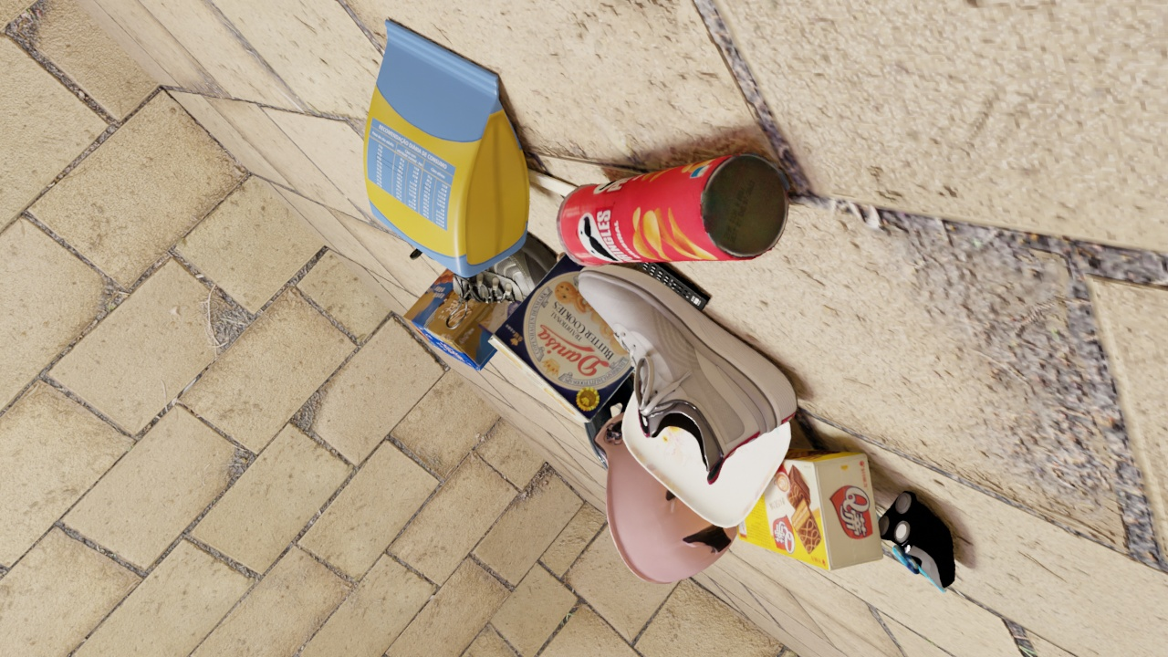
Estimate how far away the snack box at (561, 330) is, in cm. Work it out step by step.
Edge pixels: (527, 297), (623, 384)
Real size across the view: about 14.4 cm
Size in pixels = sqrt((623 - 527)^2 + (384 - 297)^2) = 130 px
Focal length: about 840 px
Distance = focal length * real size / size in pixels = 840 * 14.4 / 130 = 93.0 cm
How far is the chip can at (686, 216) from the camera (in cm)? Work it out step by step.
Edge pixels: (558, 213), (788, 206)
Real size across the view: about 17.2 cm
Size in pixels = sqrt((788 - 558)^2 + (213 - 206)^2) = 230 px
Distance = focal length * real size / size in pixels = 840 * 17.2 / 230 = 62.8 cm
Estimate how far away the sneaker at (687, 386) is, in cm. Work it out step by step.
Edge pixels: (581, 271), (787, 423)
Real size across the view: about 25.9 cm
Size in pixels = sqrt((787 - 581)^2 + (423 - 271)^2) = 256 px
Distance = focal length * real size / size in pixels = 840 * 25.9 / 256 = 85.0 cm
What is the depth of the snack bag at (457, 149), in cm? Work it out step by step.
Edge pixels: (454, 51), (454, 272)
Real size across the view: about 21.6 cm
Size in pixels = 272 - 51 = 221 px
Distance = focal length * real size / size in pixels = 840 * 21.6 / 221 = 82.1 cm
